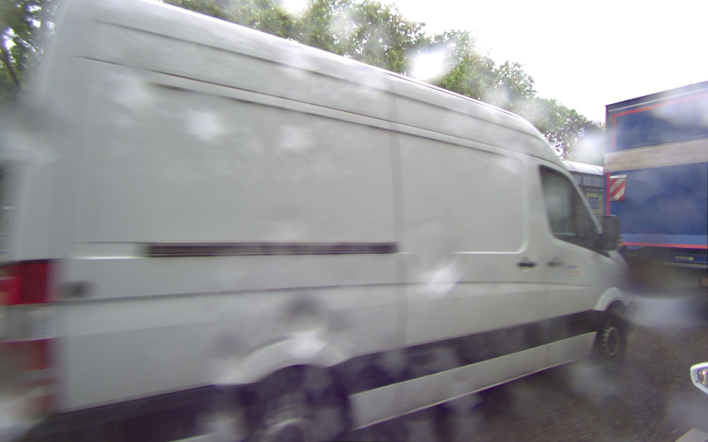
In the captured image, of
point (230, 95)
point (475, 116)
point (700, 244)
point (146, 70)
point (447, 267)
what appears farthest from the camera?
point (700, 244)

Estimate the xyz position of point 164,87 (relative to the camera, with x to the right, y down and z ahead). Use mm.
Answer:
(-895, -610, 1690)

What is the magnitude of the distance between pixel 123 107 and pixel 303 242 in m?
0.99

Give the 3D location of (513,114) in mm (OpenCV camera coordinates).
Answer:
(1340, -901, 3110)

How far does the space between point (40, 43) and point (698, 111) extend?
8.42 m

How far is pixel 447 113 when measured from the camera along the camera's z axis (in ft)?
8.91

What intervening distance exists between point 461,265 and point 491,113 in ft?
4.19

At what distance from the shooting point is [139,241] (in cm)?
158

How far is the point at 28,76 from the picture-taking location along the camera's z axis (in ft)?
4.57

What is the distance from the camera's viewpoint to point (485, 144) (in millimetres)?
2871

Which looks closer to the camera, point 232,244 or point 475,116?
point 232,244

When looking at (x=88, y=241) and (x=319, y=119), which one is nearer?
(x=88, y=241)

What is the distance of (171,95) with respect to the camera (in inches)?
67.1

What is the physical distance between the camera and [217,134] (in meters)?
1.80

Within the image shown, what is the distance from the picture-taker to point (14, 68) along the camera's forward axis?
1440 millimetres

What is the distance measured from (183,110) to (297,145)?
1.94 ft

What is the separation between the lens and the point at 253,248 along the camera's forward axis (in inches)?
71.6

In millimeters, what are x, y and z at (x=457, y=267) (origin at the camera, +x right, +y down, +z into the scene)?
(720, 302, 2584)

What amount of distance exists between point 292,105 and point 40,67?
3.50 ft

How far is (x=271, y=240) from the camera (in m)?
1.90

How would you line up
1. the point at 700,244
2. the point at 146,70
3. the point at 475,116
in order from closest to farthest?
the point at 146,70
the point at 475,116
the point at 700,244

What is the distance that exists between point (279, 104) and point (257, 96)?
0.40 feet

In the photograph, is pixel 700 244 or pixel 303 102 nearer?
pixel 303 102
